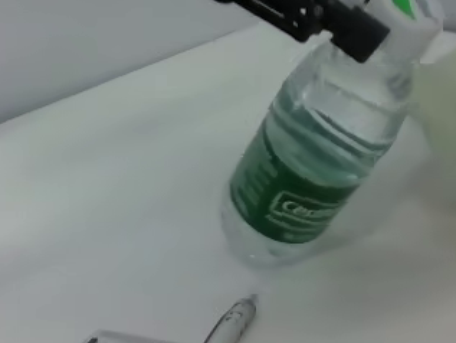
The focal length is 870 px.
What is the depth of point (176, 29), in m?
0.90
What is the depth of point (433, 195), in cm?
50.9
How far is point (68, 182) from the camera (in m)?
0.68
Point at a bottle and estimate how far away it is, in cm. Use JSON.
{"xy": [338, 111], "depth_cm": 39.4}
